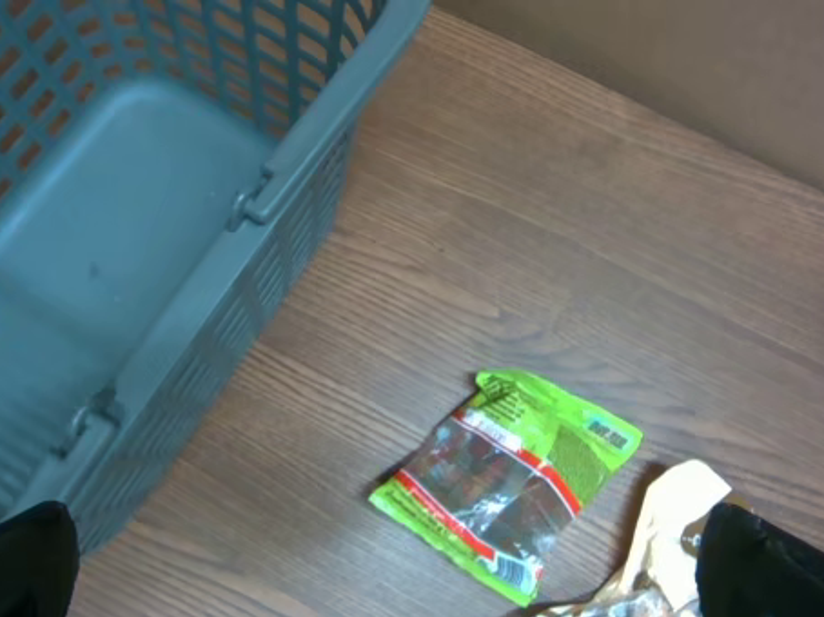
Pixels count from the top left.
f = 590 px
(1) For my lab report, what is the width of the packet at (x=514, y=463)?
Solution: roughly 12 cm
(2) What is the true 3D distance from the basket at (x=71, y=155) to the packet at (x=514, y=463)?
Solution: roughly 45 cm
